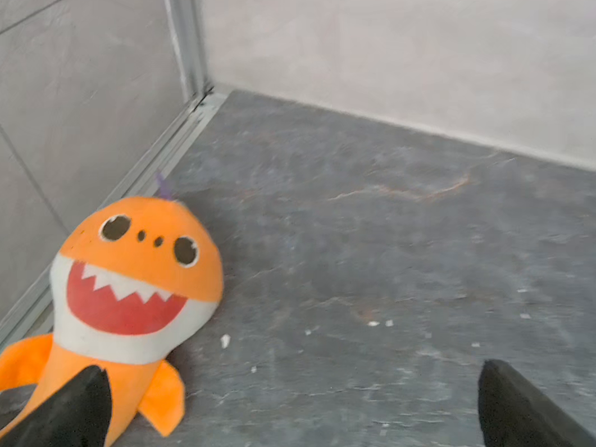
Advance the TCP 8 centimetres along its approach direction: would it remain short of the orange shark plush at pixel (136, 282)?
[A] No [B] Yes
[B]
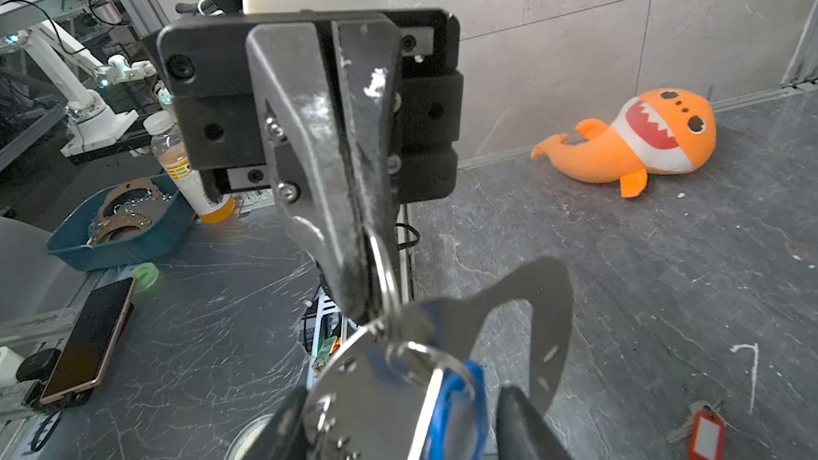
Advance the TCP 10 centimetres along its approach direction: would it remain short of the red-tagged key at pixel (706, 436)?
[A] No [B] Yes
[B]
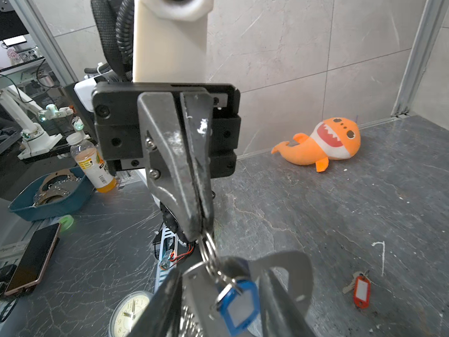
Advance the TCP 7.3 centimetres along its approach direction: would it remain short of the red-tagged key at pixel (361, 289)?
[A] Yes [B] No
[A]
